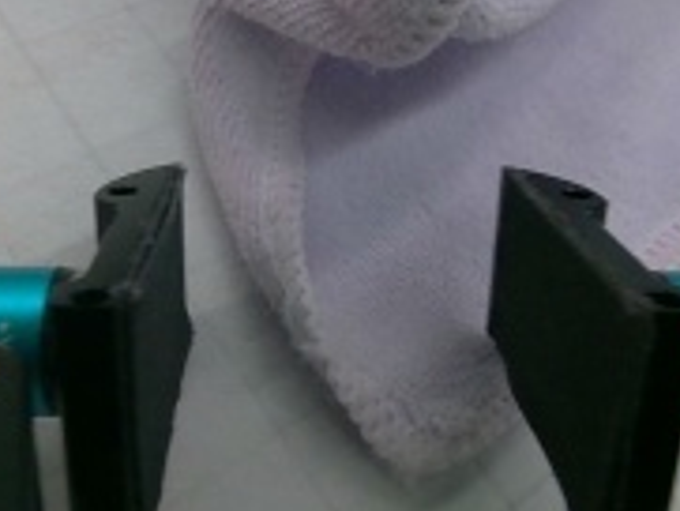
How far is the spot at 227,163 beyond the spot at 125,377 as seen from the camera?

Approximately 4.0 cm.

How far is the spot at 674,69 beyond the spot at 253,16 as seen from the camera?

Approximately 5.8 cm.

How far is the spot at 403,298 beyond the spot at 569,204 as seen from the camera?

Approximately 2.4 cm.

